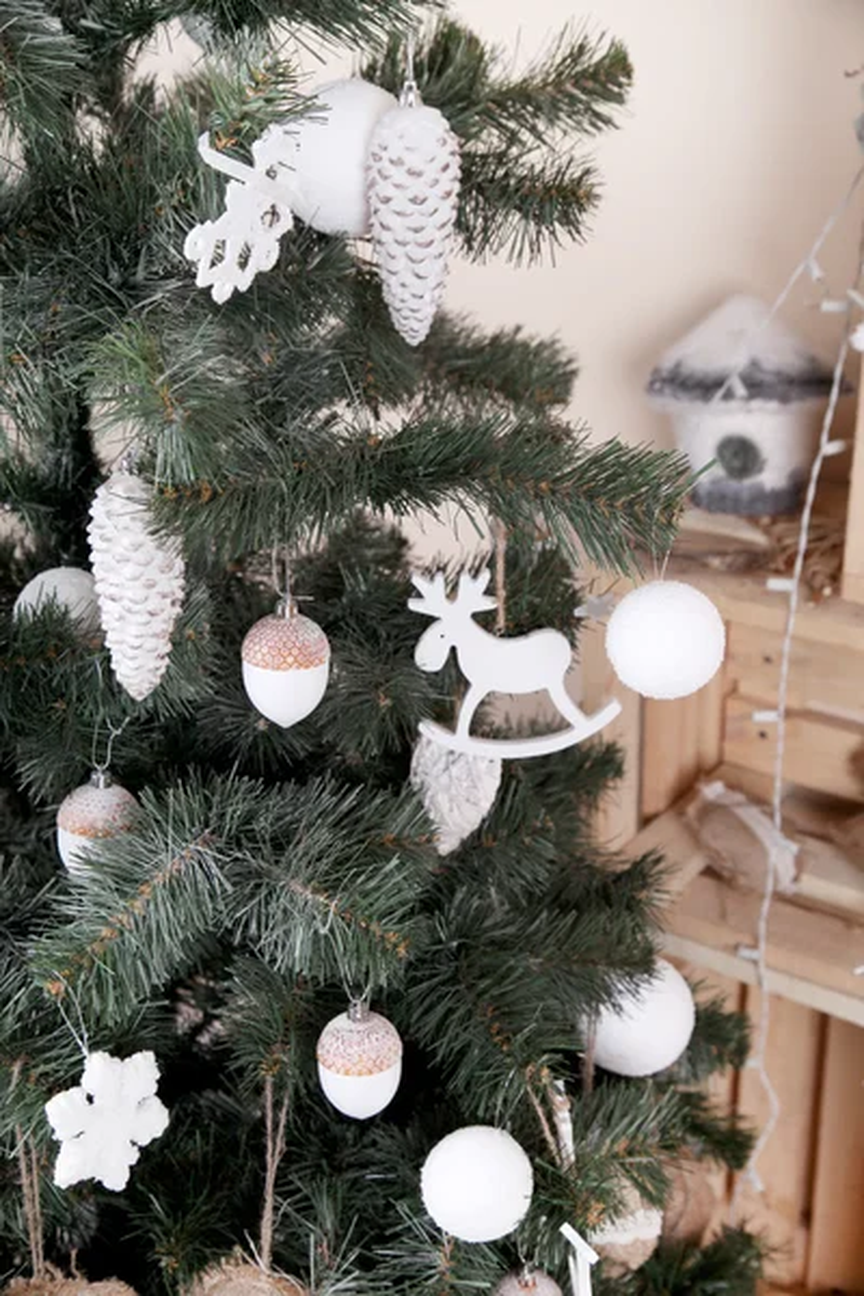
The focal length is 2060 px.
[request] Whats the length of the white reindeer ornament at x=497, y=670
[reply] 12.2 cm.
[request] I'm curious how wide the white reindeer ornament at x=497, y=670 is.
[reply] Approximately 8.1 cm.
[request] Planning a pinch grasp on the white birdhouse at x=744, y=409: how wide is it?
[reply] 16.3 cm
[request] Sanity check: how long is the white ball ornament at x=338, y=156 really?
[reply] Probably 8.0 cm.
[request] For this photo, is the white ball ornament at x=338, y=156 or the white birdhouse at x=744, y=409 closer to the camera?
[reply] Should be the white ball ornament.
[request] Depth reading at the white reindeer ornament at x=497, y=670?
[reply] Estimated at 111.6 cm.
